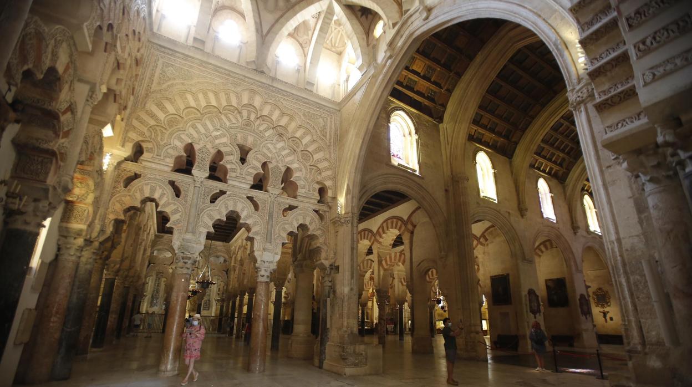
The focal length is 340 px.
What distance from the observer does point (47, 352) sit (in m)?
5.73

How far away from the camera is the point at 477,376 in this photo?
24.2 feet

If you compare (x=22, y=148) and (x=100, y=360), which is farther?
(x=100, y=360)

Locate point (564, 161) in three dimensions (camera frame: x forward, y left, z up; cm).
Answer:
(1733, -1108, 164)

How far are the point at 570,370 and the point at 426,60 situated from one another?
9.82m

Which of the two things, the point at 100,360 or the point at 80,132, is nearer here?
the point at 80,132

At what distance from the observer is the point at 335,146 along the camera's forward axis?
1029 cm

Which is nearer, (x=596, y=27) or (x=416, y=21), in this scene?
(x=596, y=27)

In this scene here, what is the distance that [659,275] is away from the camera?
3.19m

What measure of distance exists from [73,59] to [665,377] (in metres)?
6.54

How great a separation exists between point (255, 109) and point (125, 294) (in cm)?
1130

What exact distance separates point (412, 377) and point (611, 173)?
531 cm

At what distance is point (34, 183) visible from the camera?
368 cm

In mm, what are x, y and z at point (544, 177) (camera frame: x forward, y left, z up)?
(17016, -9890, 814)

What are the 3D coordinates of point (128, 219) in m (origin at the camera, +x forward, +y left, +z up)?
(10.90, 6.93, -0.84)

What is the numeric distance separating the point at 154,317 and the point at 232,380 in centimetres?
1854

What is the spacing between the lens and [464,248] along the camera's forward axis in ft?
38.4

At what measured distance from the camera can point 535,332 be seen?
8633 millimetres

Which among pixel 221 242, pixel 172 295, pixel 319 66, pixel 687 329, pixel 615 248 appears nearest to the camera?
pixel 687 329

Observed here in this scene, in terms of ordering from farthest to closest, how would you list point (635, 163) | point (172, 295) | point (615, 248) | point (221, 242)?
point (221, 242) > point (172, 295) > point (615, 248) > point (635, 163)

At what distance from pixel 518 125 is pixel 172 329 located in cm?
1483

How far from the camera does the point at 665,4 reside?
109 inches

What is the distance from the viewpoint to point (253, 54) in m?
9.55
